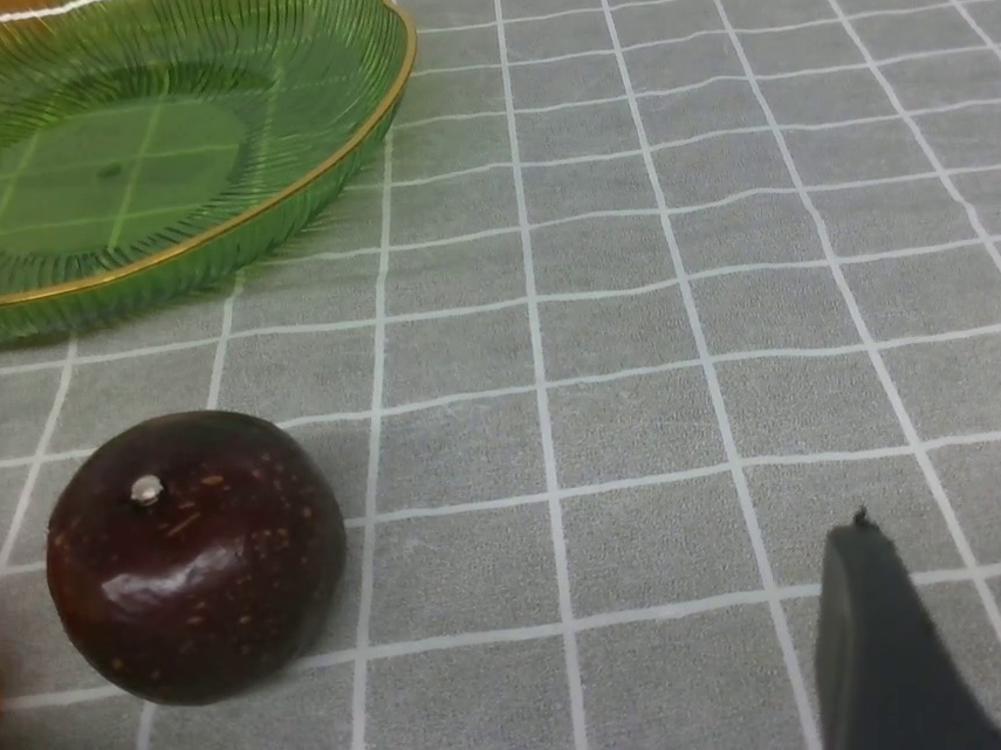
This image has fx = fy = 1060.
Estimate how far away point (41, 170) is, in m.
0.428
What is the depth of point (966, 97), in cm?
40.5
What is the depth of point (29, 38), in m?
0.454
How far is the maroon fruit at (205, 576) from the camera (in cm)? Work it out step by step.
Actual size ≈ 6.4 cm
Endpoints: (131, 427), (258, 681)
Size in pixels = √((258 - 131)² + (681 - 427)²) = 284 px
Distance = focal length × actual size / size in pixels = 1060 × 6.4 / 284 = 23.9 cm
